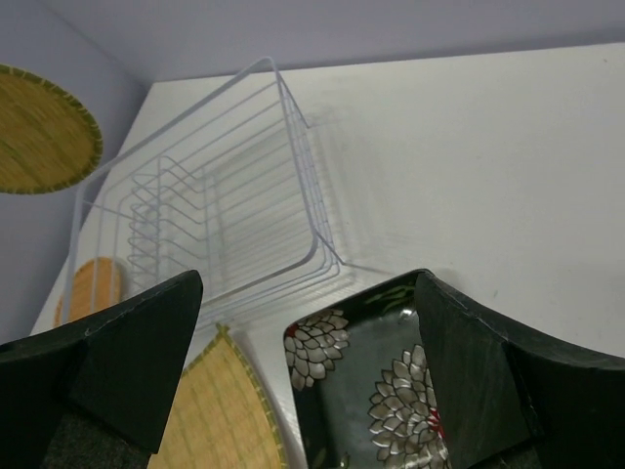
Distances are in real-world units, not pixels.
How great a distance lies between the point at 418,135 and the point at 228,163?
1.052ft

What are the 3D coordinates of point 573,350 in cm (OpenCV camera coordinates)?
(5.1, 2.4, 7.6)

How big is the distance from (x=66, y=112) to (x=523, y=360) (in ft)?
1.571

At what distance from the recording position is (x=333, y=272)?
47.0 cm

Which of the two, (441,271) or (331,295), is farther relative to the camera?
(331,295)

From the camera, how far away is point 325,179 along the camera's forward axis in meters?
0.527

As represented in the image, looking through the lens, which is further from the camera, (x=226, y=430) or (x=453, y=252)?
(x=226, y=430)

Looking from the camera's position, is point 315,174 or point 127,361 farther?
point 315,174

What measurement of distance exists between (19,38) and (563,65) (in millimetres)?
904

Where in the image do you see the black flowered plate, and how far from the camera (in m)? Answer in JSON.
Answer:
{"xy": [381, 392], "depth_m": 0.384}

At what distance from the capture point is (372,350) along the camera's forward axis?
1.318 ft

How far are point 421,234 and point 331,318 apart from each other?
13.7 cm

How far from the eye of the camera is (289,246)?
516mm

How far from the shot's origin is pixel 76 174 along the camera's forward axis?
459 mm

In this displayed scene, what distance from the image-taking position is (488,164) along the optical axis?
16.50 inches

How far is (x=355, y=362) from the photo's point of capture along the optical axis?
15.99 inches

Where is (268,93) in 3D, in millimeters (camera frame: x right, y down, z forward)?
(-89, -239, 654)

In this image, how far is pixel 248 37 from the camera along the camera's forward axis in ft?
1.992
